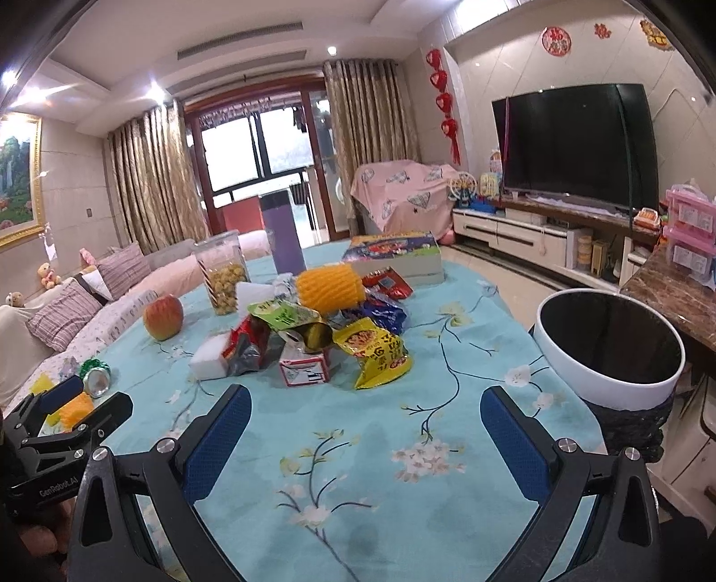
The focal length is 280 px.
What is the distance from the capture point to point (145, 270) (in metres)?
1.517

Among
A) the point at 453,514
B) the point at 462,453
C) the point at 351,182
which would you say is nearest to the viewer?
the point at 453,514

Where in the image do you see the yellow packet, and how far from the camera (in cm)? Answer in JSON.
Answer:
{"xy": [381, 356], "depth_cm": 22.6}

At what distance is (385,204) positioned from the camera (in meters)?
2.088

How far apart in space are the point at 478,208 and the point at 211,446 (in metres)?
2.058

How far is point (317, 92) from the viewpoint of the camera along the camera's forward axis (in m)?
2.148

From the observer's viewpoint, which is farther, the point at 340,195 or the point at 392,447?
the point at 340,195

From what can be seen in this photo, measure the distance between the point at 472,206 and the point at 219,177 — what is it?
2.523m

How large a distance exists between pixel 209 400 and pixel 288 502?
0.469 ft

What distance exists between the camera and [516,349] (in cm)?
21.4

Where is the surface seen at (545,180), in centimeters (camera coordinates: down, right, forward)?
(-79.2, 113.9, 127.2)

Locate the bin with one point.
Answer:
(627, 385)

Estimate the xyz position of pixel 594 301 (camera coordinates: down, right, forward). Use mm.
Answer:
(-9, 278, 240)

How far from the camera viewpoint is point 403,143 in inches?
96.92

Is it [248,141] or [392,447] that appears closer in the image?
[392,447]

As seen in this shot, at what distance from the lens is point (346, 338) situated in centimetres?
24.8

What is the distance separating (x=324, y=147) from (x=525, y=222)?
6.946 feet

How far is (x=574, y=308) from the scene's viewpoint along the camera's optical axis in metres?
0.249

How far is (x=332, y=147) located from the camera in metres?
2.468
